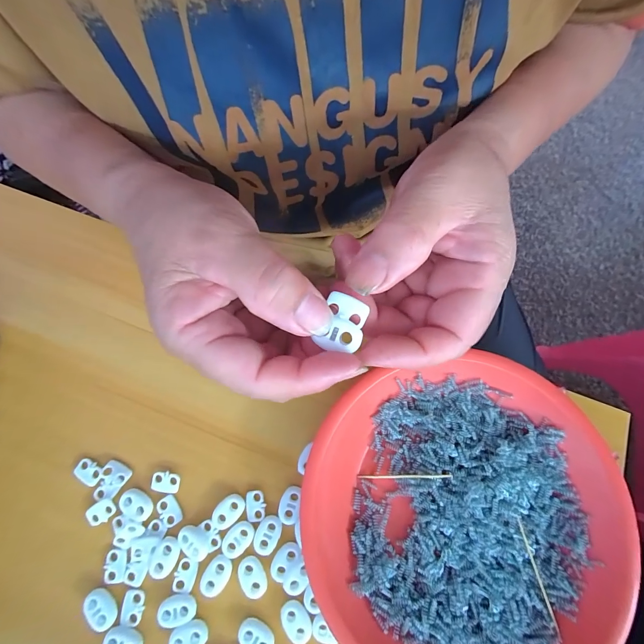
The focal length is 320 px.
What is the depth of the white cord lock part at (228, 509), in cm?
21.0
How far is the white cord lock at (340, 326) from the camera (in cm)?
13.3
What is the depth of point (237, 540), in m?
0.201
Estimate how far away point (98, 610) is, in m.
0.191
